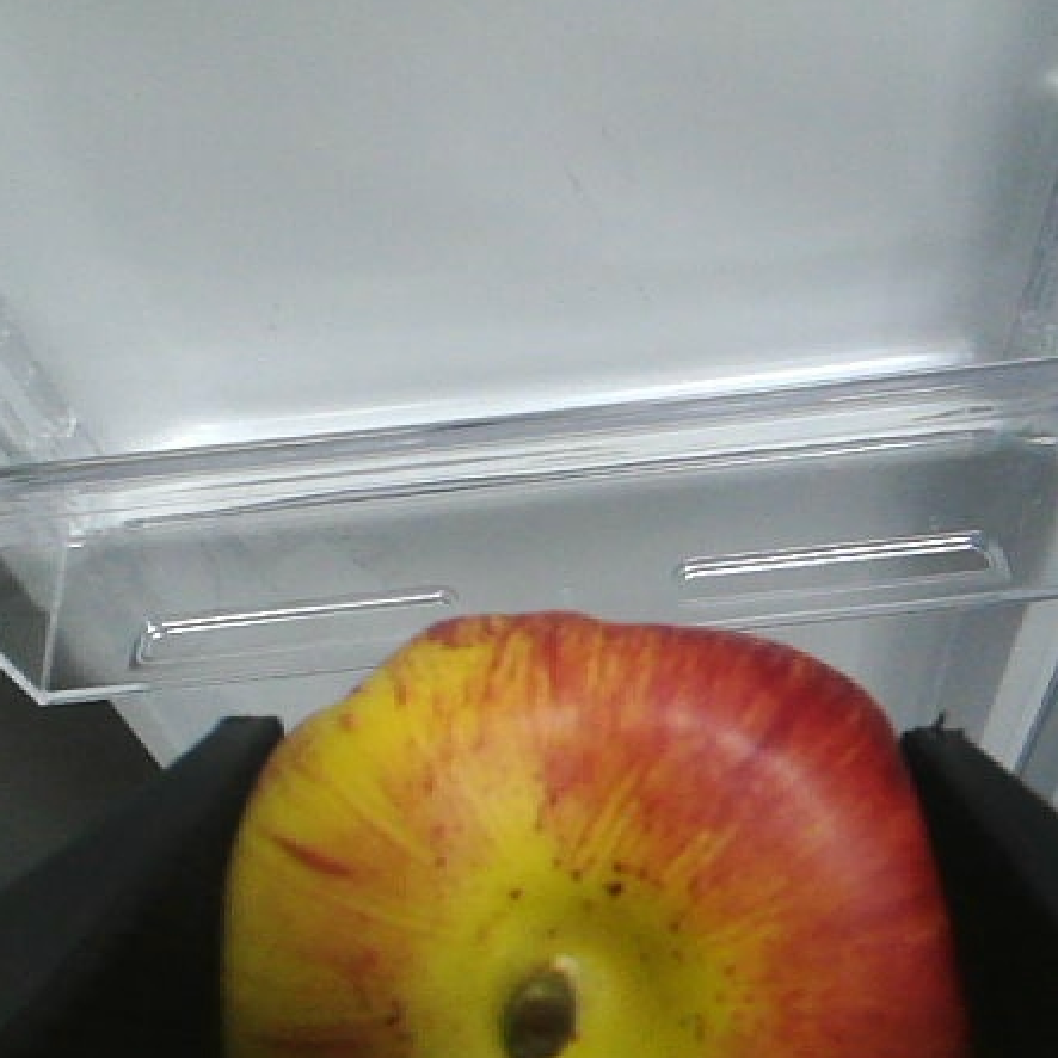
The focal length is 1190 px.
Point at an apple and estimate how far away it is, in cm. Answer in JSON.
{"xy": [583, 868], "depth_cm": 8.6}
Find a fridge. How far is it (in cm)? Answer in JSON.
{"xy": [901, 330], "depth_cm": 34.0}
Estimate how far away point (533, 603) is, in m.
0.303
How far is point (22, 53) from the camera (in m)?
0.252
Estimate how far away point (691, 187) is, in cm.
29.7
